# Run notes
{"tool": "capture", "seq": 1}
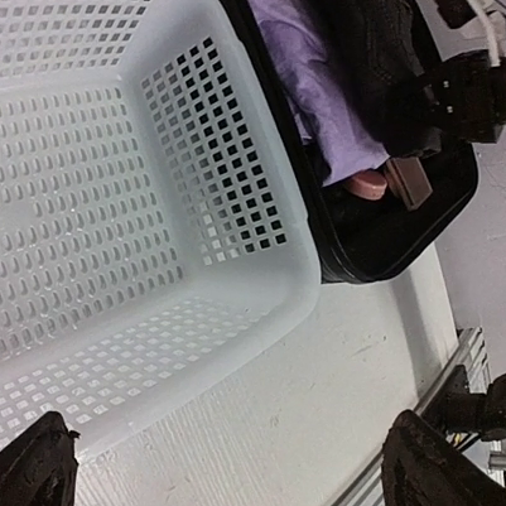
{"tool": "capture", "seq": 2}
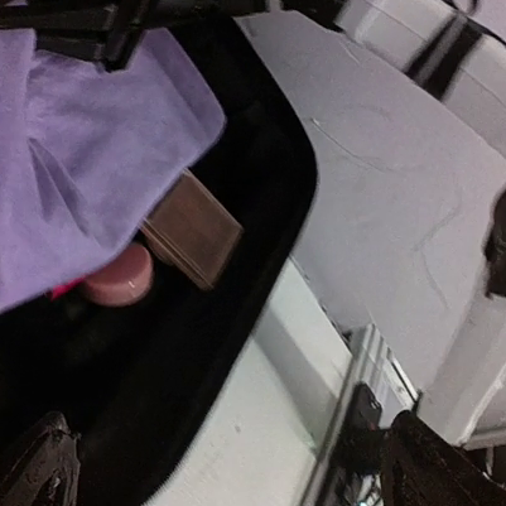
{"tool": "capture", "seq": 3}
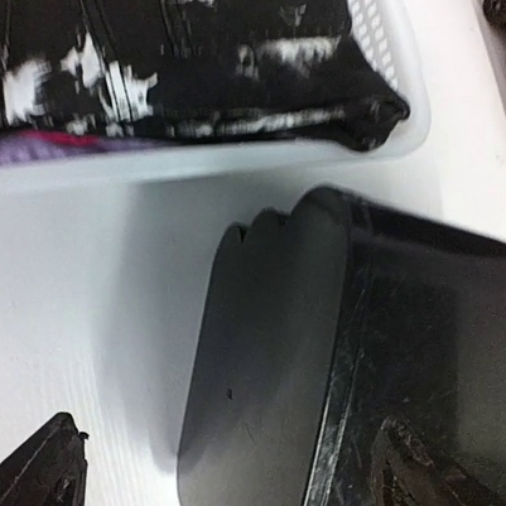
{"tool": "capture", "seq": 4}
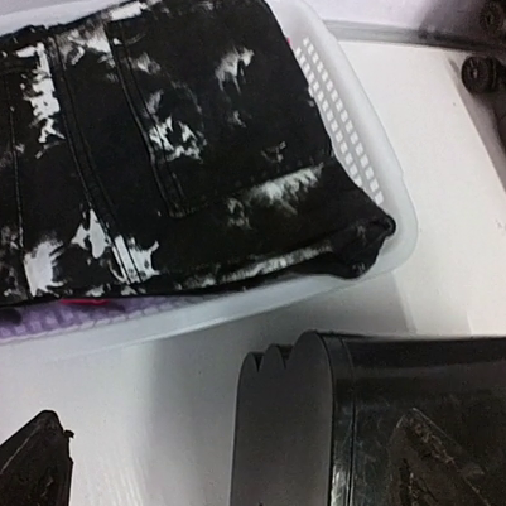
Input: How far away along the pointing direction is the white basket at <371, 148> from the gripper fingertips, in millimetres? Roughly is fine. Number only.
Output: 238
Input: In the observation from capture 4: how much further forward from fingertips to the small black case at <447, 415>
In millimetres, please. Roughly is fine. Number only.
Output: 41
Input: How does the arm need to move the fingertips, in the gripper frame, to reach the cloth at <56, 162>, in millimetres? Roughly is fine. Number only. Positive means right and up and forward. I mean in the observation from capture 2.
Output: -99, 18, 158
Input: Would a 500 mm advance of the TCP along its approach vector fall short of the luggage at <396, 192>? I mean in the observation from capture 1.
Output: no
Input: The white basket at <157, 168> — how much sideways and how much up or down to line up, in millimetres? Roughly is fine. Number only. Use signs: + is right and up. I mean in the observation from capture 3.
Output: -36, 21
